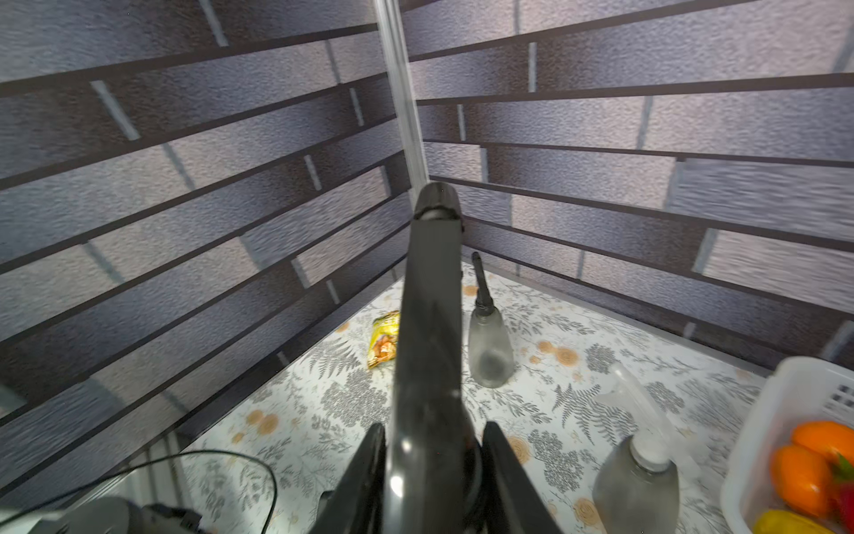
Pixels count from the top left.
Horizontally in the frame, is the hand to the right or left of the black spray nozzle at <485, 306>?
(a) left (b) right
a
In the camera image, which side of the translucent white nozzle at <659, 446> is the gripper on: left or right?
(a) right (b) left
b
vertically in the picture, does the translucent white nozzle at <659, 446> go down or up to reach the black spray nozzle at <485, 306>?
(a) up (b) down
a
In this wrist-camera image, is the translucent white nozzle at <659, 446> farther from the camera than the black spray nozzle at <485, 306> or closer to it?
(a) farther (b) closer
b
